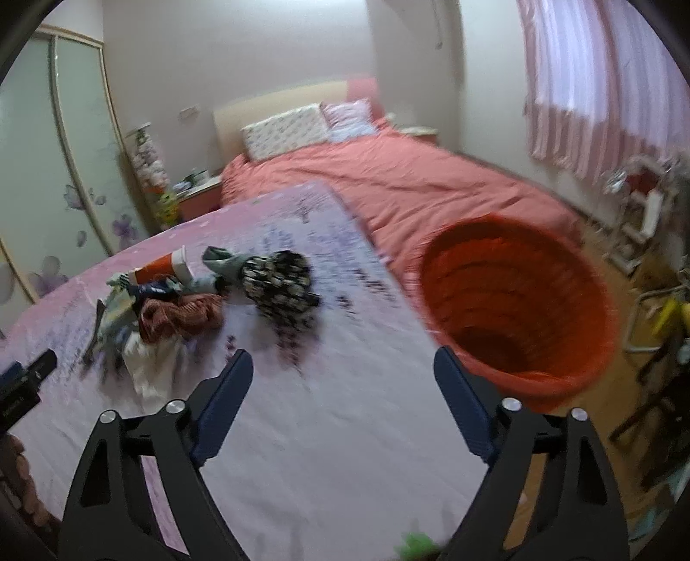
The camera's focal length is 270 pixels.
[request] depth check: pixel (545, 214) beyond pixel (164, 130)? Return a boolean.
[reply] false
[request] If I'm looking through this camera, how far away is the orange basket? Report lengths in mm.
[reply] approximately 370 millimetres
